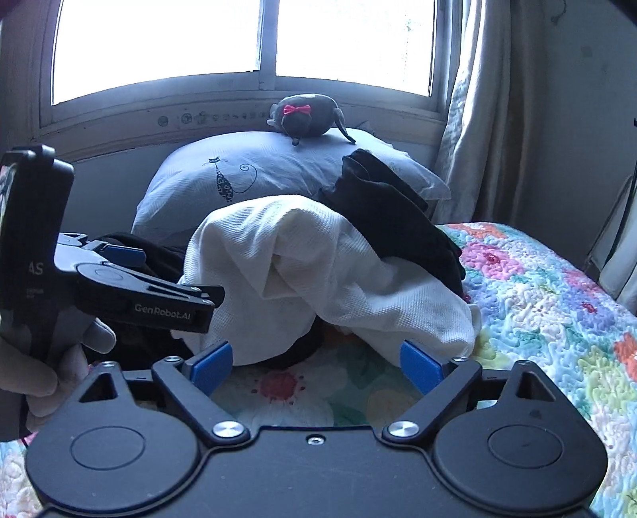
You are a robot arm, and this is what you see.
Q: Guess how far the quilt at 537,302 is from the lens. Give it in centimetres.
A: 43.1
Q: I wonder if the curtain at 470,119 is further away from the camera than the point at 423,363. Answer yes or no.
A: yes
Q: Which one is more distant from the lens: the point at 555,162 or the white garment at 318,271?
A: point at 555,162
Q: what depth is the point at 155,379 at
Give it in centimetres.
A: 7.6
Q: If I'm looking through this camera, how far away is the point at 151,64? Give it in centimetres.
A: 58.3
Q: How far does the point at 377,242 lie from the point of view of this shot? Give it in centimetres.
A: 30.4
